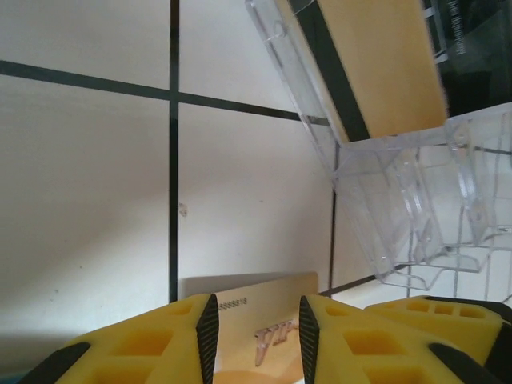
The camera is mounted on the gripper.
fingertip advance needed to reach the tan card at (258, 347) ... 4cm
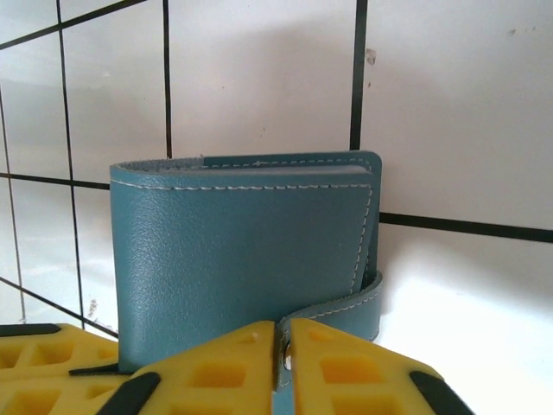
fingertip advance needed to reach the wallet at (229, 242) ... 2cm
